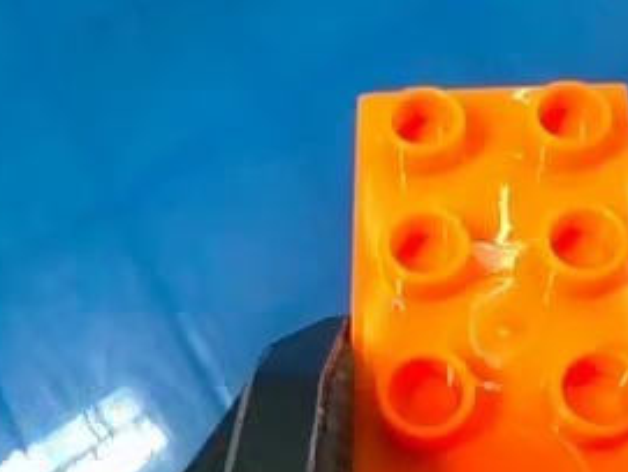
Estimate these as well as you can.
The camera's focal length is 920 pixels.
[INFO] the spot at column 545, row 311/the spot at column 323, row 313 closer to camera: The spot at column 545, row 311.
[INFO] depth of the spot at column 288, row 183: 4.8 inches.
[INFO] closer to viewer the spot at column 235, row 320 vs the spot at column 517, row 267: The spot at column 517, row 267.
[INFO] the spot at column 288, row 209 distance to camera: 4.7 inches.
[INFO] depth of the spot at column 5, row 89: 5.2 inches.
